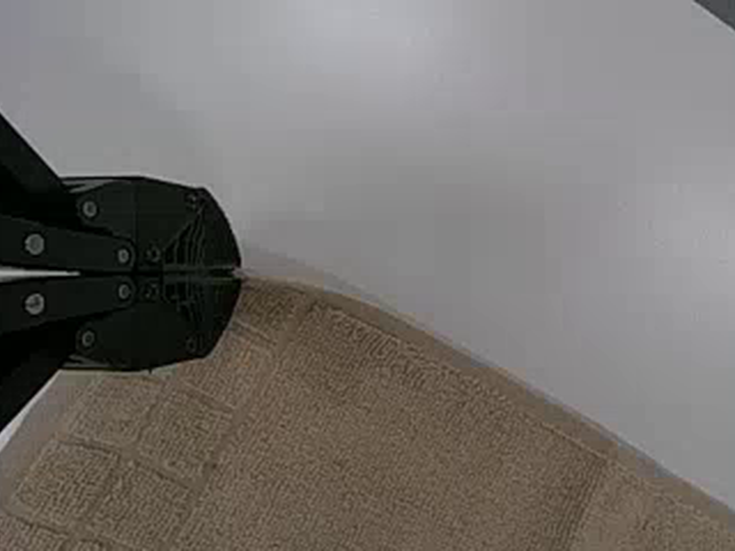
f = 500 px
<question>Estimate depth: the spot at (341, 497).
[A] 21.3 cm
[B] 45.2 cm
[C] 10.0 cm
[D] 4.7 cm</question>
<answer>[A]</answer>
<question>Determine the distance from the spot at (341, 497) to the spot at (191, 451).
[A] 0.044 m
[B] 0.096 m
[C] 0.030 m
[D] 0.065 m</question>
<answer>[D]</answer>
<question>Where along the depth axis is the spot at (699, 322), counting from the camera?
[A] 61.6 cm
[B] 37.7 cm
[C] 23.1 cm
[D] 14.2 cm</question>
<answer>[C]</answer>
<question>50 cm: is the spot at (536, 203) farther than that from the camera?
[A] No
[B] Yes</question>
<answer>[A]</answer>
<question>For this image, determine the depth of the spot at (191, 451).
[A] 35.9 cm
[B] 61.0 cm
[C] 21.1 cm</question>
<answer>[C]</answer>
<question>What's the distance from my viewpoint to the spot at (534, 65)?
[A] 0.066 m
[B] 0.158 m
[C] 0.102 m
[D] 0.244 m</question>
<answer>[D]</answer>
